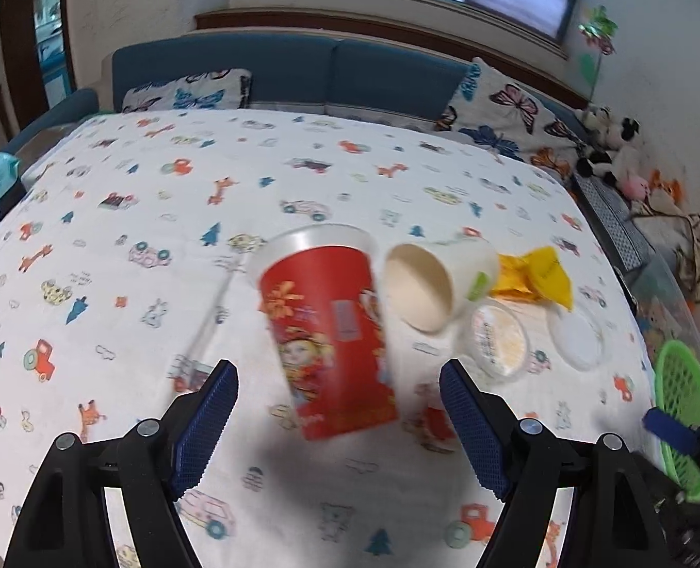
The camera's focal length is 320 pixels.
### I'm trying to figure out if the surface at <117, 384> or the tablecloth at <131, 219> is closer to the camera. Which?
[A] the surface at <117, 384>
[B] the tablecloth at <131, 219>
A

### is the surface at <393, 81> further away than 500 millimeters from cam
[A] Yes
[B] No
A

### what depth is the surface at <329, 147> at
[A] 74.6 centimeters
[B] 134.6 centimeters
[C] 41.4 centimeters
C

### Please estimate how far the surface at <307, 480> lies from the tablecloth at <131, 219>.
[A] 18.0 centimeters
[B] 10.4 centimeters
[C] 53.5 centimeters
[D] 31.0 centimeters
D

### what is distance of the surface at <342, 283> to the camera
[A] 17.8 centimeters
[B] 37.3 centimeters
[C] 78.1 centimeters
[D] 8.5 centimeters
A

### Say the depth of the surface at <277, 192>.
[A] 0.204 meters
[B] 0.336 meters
B

